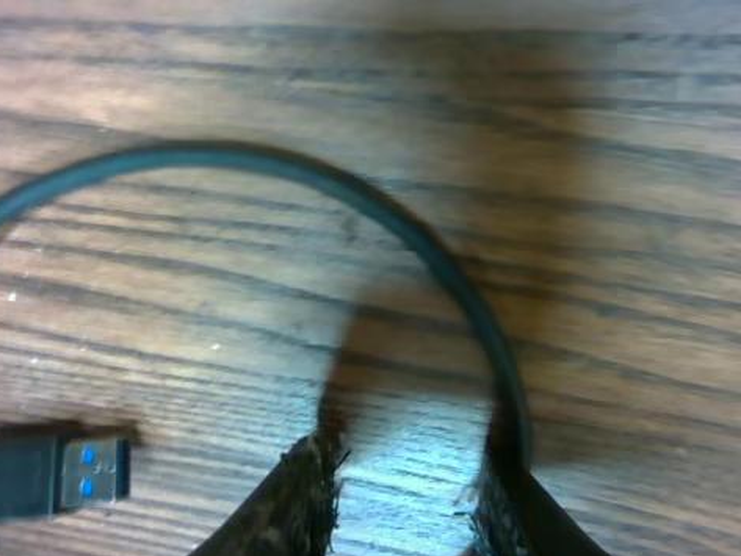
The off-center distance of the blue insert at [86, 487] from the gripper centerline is 6.5 centimetres to the left.
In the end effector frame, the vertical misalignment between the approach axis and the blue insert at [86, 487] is 0.9 centimetres down.
